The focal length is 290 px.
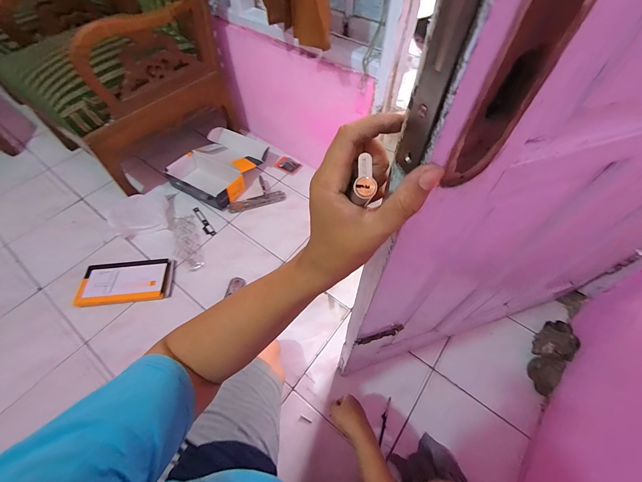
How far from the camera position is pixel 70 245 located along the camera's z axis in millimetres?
1192

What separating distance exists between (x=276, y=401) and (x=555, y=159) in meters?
0.667

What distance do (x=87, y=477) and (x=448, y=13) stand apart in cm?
37.9

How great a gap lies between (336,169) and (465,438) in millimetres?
875

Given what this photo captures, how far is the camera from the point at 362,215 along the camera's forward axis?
21.7cm

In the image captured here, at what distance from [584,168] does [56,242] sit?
1668mm

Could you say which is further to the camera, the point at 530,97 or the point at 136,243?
the point at 136,243

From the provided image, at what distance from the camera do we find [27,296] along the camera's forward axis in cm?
106.7

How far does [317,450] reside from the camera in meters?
0.780

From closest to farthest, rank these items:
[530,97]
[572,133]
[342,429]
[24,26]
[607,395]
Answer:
[530,97] < [572,133] < [342,429] < [607,395] < [24,26]

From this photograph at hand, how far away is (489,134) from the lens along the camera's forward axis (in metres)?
0.189

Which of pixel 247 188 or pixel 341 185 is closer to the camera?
pixel 341 185

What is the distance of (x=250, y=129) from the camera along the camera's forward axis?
4.892 ft

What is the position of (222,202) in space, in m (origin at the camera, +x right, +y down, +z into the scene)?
(-0.417, -0.163, 1.225)

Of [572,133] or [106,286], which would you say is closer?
[572,133]

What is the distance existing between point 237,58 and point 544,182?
134.4cm

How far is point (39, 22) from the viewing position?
116.8cm

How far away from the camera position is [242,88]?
4.421ft

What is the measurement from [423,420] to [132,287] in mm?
1034

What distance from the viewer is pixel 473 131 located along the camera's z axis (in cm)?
18.0

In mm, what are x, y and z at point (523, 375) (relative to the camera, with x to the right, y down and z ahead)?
(625, 416, 894)

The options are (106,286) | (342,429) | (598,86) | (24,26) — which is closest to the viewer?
(598,86)

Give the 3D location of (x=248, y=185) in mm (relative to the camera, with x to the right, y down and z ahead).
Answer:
(-319, -241, 1262)
